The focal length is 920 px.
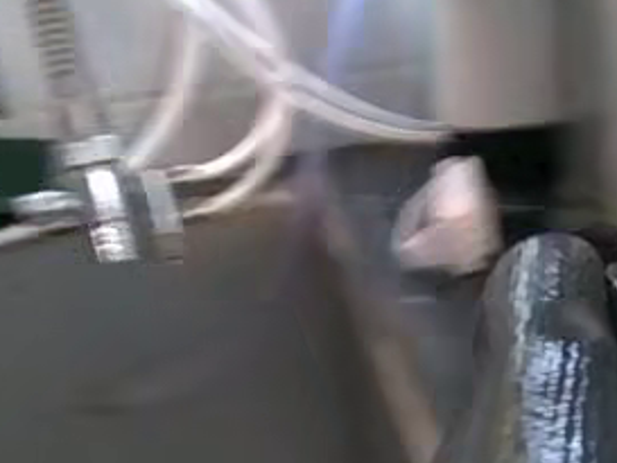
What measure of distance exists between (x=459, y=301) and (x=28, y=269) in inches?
10.83

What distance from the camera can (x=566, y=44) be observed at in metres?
0.362

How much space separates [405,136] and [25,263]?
0.680 feet

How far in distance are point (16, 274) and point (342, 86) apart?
7.85 inches

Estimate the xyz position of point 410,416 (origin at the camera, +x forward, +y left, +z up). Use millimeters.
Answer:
(241, -27, -49)

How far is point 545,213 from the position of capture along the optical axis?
1.234ft

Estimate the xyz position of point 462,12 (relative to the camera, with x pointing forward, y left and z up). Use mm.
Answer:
(409, -70, 100)

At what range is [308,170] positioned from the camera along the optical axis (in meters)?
0.502

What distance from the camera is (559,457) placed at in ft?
0.196

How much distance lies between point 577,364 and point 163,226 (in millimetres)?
333

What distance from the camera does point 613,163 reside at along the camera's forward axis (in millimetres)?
329

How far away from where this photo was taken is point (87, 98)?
1.252 ft

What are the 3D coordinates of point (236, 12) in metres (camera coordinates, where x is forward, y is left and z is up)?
(0.432, 0.032, 0.101)

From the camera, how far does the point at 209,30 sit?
17.67 inches

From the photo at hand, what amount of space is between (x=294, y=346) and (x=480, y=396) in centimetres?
45.6

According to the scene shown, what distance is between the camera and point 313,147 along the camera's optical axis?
1.667 ft

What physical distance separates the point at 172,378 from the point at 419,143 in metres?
0.190

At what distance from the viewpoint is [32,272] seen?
1.656 ft
